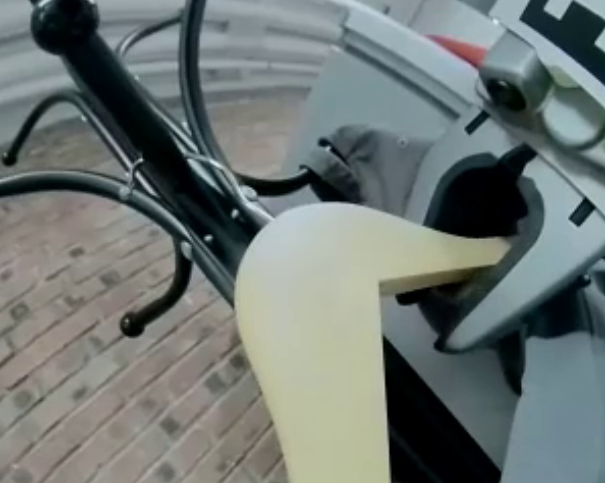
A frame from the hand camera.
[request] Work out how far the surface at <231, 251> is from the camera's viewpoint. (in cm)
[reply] About 17.5 cm.
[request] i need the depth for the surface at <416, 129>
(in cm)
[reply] 37.9 cm from the camera.
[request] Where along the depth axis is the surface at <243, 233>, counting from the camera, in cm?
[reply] About 17.7 cm.
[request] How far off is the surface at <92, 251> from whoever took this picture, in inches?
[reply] 27.8 in from the camera.
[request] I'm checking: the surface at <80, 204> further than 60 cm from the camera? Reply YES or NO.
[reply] YES
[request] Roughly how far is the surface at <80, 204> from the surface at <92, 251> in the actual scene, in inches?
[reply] I'd say 7.4 in.
